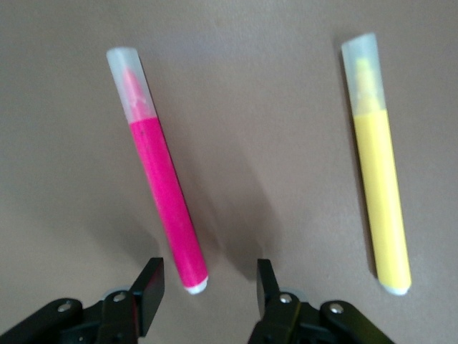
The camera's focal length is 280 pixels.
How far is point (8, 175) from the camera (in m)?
0.16
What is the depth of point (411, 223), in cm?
15.2
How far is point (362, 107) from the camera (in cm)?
13.8
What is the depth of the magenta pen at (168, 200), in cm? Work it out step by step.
Actual size ≈ 13.4 cm
Edge pixels: (119, 47), (198, 291)
Apparent size = sqrt((198 - 119)^2 + (291 - 47)^2) = 256 px
Distance from the camera = focal length * actual size / apparent size = 280 * 13.4 / 256 = 14.7 cm
